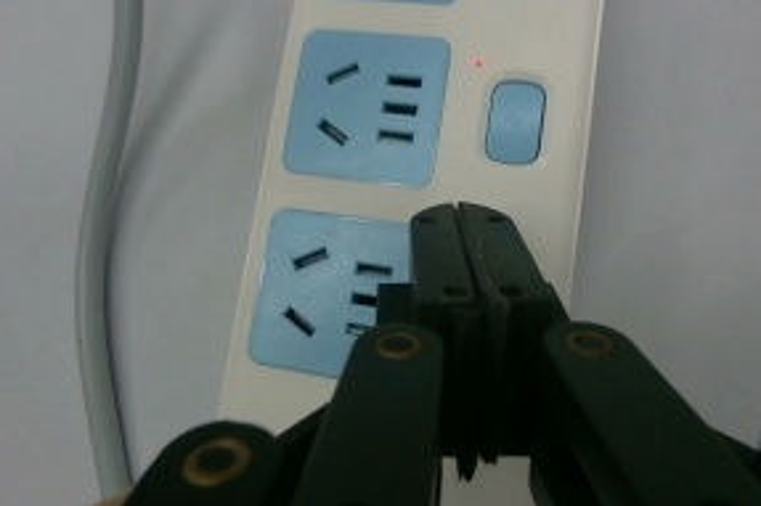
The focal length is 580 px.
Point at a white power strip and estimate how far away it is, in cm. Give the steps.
Location: (433, 101)
Opposite edges: (271, 134), (582, 186)
Span in the image = √((582 - 271)² + (186 - 134)²) = 315 px
Real span ≈ 6.9 cm
Depth = focal length · real span / span in the image = 580 · 6.9 / 315 = 12.7 cm
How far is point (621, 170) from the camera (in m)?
0.147
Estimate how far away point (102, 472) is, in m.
0.153
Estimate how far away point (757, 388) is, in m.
0.134
